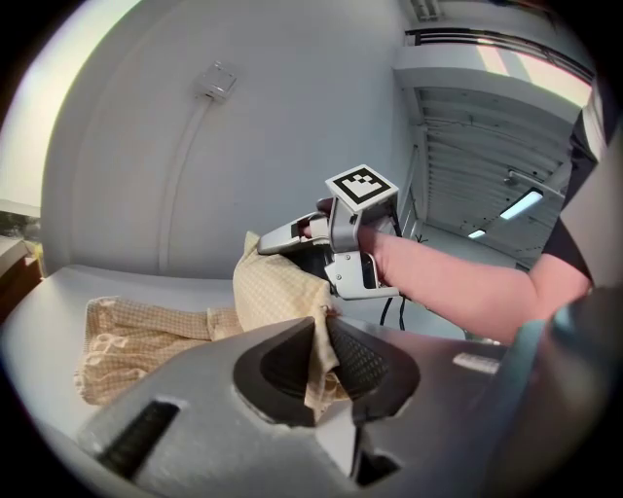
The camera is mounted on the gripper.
between the spot at (303, 220) and the spot at (200, 153) which is further from camera -> Looks like the spot at (200, 153).
Does the spot at (252, 255) appear deeper in the image than the spot at (291, 131)? (Y/N) -> N.
Can you tell how far the spot at (292, 195) is from the camera? -> Somewhere near 0.519 m.
So is the spot at (204, 254) further from the camera than 0.7 m, would you say? (Y/N) -> N.
How far from the camera would you say the spot at (290, 157) is? -> Roughly 0.457 m from the viewpoint.
What is the distance between the spot at (292, 195) and the spot at (252, 255), measured point to point? -> Approximately 0.383 m.
